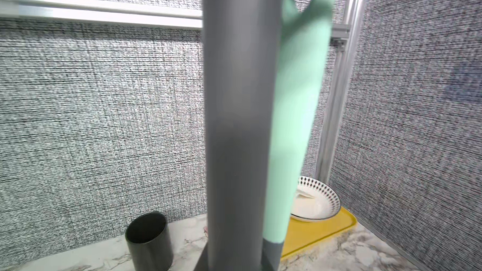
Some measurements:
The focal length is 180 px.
Are the gripper fingertips closer than 60 cm to the yellow tray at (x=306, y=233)?

Yes

